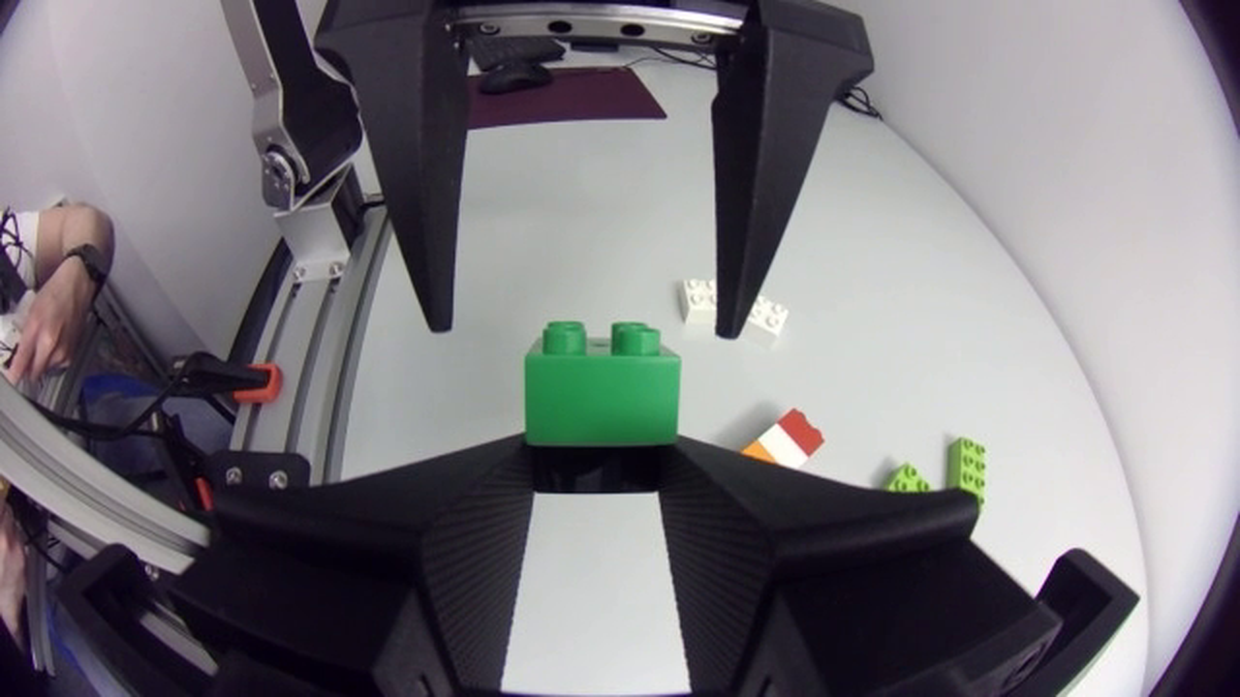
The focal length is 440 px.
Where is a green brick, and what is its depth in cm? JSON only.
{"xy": [601, 380], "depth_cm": 9.0}
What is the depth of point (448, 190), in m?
0.105
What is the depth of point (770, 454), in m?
0.245
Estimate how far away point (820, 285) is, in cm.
38.6
